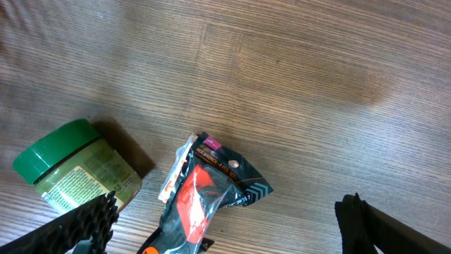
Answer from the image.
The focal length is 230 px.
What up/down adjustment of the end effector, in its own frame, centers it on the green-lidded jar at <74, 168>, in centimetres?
down: 3.5

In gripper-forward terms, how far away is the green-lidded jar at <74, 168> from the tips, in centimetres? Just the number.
7.4

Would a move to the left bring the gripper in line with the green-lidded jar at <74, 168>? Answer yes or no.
yes

